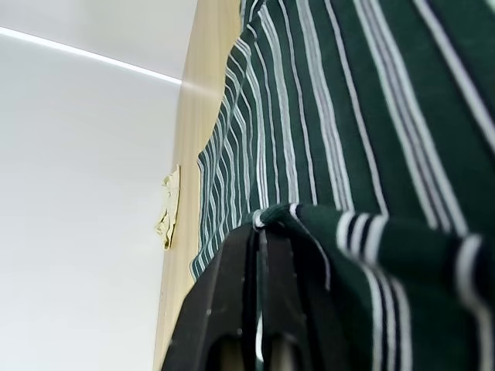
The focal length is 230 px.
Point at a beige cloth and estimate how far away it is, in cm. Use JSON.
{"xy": [168, 216], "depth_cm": 65.8}
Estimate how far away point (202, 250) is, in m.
0.297
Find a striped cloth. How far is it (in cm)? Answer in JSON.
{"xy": [353, 139], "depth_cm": 9.1}
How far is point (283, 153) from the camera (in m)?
0.134
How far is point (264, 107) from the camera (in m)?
0.162
